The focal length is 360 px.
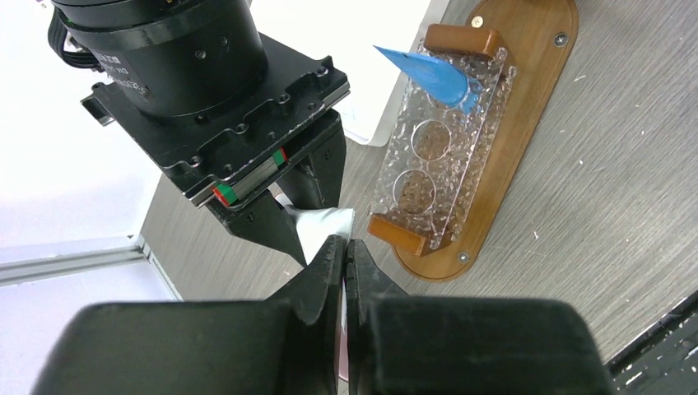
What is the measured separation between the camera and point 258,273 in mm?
571

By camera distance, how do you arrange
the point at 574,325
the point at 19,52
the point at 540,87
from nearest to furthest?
the point at 574,325, the point at 540,87, the point at 19,52

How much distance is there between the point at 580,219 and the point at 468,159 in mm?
133

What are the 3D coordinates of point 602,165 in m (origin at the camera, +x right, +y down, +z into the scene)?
(0.228, -0.031, 0.316)

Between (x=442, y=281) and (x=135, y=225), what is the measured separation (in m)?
0.705

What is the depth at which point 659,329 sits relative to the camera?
300 millimetres

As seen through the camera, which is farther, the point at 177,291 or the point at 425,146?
the point at 177,291

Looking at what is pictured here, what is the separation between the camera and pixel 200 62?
0.120 metres

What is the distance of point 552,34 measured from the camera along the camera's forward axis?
1.020 feet

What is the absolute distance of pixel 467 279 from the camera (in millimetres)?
387

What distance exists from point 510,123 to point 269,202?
0.270 meters

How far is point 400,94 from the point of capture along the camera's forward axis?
1.296ft

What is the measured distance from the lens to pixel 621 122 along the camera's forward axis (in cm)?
30.8

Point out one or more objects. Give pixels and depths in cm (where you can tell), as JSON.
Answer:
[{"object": "clear three-hole holder", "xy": [444, 155]}, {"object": "blue toothpaste tube", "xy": [436, 73], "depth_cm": 23.6}, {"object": "brown oval tray", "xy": [527, 124], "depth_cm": 32.5}]

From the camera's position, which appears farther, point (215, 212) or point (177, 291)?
point (177, 291)

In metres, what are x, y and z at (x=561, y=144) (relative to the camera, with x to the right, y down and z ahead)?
(0.201, -0.052, 0.333)

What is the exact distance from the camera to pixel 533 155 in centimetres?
34.7
